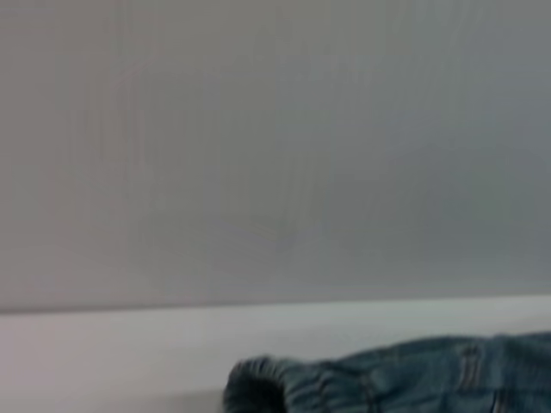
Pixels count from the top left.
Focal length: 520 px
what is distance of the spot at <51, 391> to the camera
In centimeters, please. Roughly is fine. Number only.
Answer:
30
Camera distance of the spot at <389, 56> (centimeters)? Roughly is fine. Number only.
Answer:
26
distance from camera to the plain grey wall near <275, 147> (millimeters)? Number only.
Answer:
288
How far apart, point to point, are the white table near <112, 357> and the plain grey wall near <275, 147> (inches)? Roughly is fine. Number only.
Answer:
6
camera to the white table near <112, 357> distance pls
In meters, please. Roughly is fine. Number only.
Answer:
0.32
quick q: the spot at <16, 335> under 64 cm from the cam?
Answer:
Yes
